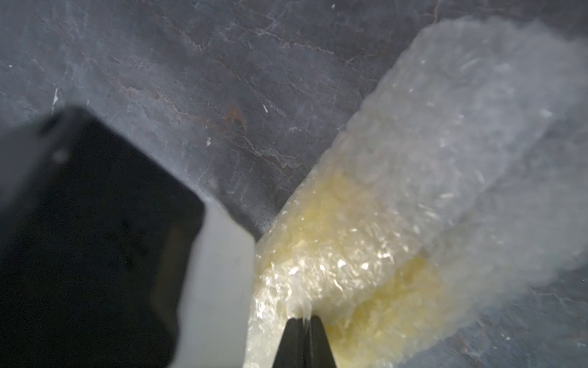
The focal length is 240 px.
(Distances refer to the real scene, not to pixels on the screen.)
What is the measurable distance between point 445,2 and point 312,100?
88 millimetres

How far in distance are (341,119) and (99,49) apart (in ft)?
0.68

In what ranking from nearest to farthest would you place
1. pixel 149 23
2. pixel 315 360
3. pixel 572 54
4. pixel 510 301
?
pixel 315 360, pixel 572 54, pixel 510 301, pixel 149 23

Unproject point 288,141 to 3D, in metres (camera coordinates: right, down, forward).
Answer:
(-0.004, -0.028, 0.170)

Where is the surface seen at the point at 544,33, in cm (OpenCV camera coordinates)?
(13.1, -7.3, 12.2)

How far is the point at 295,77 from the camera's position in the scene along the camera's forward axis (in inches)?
6.38

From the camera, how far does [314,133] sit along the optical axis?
16.4 cm

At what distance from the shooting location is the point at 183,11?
0.18 meters

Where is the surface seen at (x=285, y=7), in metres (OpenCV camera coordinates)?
(-0.005, -0.106, 0.158)

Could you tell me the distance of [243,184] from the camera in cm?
18.6

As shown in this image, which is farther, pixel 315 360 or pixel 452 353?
pixel 452 353

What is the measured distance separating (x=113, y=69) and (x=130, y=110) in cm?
3.3

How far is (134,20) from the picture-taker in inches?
7.60

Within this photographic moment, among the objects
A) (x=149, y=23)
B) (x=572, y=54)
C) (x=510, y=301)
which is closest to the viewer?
(x=572, y=54)

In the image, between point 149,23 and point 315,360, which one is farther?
point 149,23

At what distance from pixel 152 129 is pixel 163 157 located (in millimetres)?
23

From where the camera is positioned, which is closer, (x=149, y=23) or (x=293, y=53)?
(x=293, y=53)

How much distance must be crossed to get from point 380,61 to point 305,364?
0.496ft

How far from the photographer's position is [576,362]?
5.37 inches

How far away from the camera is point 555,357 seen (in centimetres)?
13.9

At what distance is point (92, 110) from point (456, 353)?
339mm

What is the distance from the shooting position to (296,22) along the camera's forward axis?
6.19 inches

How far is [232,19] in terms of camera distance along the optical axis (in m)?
0.17
